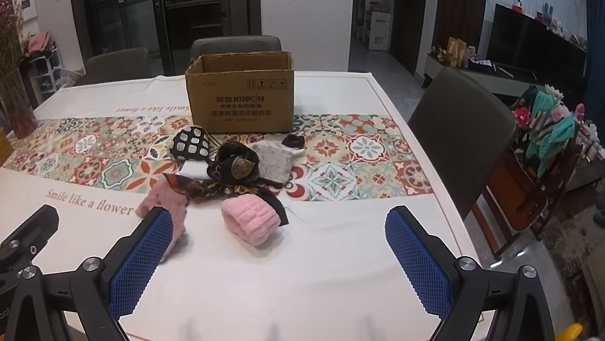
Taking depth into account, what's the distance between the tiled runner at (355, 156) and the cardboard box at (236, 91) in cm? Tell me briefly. I'd say 28.4 cm.
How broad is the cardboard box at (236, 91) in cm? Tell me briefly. Probably around 22.9 cm.
